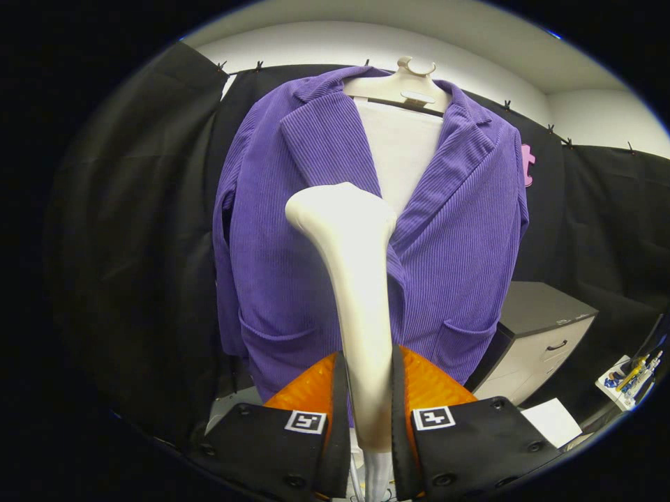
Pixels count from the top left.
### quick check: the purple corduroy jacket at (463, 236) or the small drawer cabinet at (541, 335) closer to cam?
The purple corduroy jacket.

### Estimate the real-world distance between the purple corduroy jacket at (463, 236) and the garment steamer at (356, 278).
Approximately 20.2 centimeters.

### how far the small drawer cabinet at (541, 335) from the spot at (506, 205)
Approximately 35.7 centimeters.

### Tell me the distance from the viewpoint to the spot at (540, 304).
Approximately 42.6 centimeters.

